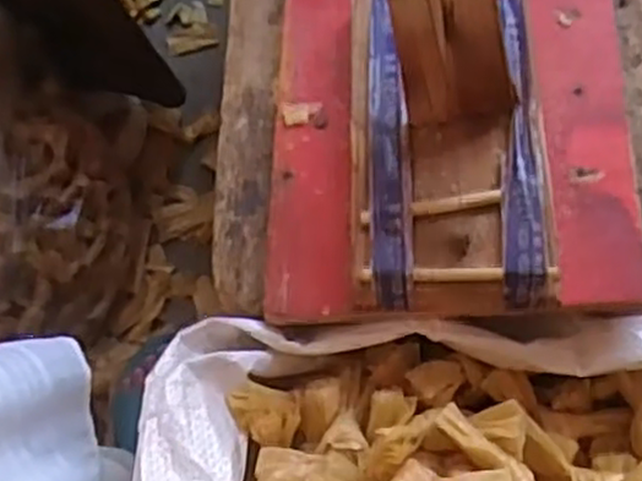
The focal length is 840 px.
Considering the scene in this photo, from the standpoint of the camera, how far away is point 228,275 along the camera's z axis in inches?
15.62

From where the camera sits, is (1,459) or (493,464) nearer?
(493,464)

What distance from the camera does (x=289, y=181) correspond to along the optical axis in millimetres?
398

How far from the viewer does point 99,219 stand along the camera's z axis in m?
0.804

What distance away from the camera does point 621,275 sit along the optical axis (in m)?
0.353

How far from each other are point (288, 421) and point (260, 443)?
1.5 cm

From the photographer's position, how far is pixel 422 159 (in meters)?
0.369

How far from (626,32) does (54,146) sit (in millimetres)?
536

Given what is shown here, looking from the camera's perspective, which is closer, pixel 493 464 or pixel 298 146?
pixel 493 464

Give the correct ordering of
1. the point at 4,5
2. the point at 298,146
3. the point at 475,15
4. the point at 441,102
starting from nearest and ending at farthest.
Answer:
the point at 475,15, the point at 441,102, the point at 298,146, the point at 4,5

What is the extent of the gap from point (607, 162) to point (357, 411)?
0.160 metres

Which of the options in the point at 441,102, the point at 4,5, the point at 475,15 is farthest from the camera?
the point at 4,5

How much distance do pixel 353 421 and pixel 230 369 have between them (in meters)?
0.057

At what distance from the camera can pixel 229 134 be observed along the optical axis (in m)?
0.427

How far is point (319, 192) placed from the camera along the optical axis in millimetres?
393

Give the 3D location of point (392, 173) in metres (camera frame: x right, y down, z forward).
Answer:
(0.031, -0.029, 0.365)

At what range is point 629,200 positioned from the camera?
0.364m

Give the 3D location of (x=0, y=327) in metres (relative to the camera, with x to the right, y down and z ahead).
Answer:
(-0.271, 0.074, 0.764)

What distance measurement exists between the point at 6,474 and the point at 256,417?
12.1cm

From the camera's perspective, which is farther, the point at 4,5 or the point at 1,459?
the point at 4,5

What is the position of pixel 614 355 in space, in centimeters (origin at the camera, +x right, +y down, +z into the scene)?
(12.9, 5.1, 36.2)

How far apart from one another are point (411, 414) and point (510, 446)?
4.4 cm

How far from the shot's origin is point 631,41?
410mm
